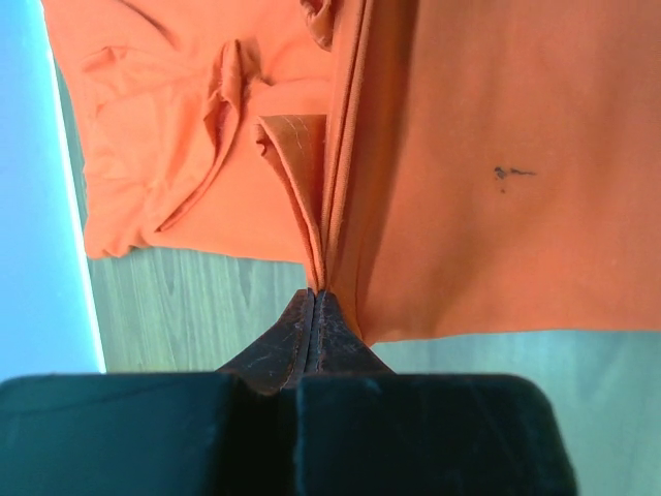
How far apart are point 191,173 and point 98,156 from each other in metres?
0.12

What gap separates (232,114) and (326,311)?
0.18 m

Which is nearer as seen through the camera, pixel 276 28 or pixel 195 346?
pixel 276 28

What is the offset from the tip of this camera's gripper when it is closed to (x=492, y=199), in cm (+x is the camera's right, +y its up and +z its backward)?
(7.7, 4.0, -3.2)

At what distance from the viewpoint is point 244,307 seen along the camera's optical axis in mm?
310

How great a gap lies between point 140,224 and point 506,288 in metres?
0.29

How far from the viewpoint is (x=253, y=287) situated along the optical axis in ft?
0.98

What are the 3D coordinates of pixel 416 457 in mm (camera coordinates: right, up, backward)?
(6, -15, -30)

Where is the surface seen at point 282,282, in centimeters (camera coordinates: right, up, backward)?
(-3.6, -2.0, -28.3)

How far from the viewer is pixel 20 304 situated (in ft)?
1.30

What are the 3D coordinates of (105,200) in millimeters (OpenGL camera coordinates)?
(-206, 48, -362)

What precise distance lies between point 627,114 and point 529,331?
101 millimetres

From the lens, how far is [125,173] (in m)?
0.34

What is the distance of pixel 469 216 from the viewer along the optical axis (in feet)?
0.61

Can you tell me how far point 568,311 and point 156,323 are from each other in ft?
1.12

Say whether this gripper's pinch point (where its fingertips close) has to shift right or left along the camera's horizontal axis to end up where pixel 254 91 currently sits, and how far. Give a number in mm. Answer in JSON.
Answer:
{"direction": "left", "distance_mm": 41}

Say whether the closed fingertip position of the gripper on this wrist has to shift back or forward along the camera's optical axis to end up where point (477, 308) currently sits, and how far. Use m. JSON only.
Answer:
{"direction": "forward", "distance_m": 0.051}

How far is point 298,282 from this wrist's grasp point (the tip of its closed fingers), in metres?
0.13

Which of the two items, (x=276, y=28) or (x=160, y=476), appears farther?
(x=276, y=28)

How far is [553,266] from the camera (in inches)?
7.07

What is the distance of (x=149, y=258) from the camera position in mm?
364

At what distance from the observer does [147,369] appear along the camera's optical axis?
409 mm

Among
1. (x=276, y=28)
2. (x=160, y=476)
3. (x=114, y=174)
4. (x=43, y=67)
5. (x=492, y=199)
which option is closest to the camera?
(x=160, y=476)

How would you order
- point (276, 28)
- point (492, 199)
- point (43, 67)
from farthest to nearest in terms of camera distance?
point (43, 67) > point (276, 28) > point (492, 199)

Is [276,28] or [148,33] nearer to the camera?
[276,28]

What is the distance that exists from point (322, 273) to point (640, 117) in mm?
134

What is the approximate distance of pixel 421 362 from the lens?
23.7 centimetres
